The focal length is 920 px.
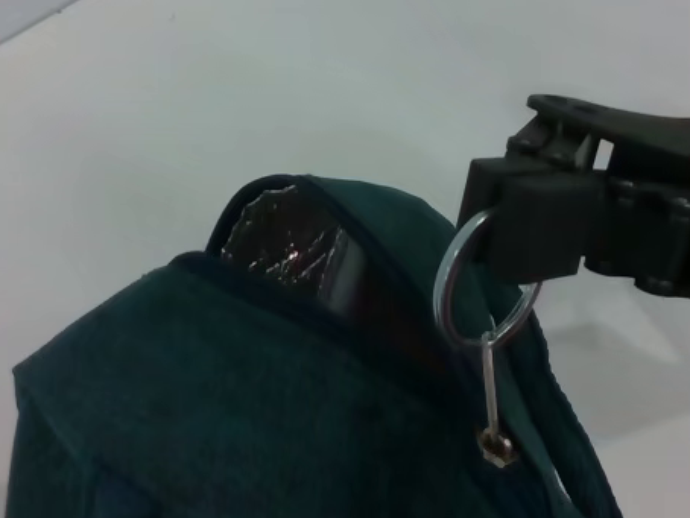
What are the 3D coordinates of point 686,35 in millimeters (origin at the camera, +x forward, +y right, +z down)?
(679, 243, -160)

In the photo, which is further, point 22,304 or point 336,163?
point 336,163

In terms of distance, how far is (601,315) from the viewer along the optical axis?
1.614ft

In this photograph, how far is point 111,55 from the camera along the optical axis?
0.514m

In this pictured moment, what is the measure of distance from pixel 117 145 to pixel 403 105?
0.574 ft

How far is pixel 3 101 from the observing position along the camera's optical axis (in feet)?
1.550

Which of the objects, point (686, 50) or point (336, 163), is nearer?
point (336, 163)

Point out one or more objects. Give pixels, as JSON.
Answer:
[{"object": "bag", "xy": [237, 468]}, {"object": "ring", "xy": [482, 301]}]

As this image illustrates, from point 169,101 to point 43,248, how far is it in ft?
0.401

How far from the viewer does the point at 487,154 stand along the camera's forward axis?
0.546 meters

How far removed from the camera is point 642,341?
0.488 meters

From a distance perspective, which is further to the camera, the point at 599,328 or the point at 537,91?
the point at 537,91

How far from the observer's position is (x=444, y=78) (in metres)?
0.580

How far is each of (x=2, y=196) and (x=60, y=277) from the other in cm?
5.4

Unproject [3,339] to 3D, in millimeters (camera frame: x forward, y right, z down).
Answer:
(397, -148, 35)

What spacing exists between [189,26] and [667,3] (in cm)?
36.8

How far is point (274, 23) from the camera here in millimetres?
571

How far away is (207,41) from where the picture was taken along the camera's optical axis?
0.544 meters
